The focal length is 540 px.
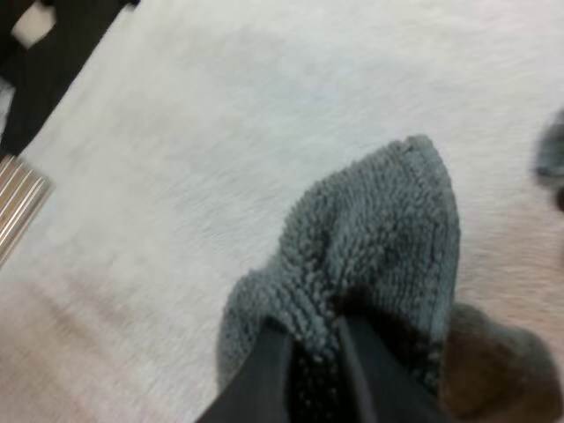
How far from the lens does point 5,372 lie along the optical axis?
528 millimetres

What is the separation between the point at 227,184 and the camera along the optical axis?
511 millimetres

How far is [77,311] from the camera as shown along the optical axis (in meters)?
0.521

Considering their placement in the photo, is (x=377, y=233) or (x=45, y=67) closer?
(x=377, y=233)

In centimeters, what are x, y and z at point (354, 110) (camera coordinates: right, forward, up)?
(6.0, 48.7, 9.9)

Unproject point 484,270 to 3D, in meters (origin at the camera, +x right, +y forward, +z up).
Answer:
(0.145, 0.400, -0.037)

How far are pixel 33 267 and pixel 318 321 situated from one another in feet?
1.748

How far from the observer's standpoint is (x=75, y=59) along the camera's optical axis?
640 millimetres

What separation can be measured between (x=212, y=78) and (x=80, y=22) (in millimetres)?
218

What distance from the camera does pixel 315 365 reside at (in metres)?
0.099

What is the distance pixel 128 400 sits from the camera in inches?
18.45

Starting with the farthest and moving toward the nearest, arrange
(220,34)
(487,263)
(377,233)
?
(220,34) > (487,263) > (377,233)

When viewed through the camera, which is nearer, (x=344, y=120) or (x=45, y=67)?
(x=344, y=120)

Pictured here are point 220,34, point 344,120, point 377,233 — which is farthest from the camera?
point 220,34

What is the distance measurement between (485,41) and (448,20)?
0.040 meters

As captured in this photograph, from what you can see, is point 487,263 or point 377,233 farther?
point 487,263

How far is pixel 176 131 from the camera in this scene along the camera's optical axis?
557 mm

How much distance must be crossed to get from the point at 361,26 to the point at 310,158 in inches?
5.49

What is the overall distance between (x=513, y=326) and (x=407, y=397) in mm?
341

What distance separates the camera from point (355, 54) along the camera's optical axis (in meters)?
0.507

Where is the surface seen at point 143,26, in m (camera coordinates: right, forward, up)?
(-0.168, 0.627, 0.224)

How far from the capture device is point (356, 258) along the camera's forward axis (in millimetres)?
116

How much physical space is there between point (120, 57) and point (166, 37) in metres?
0.062
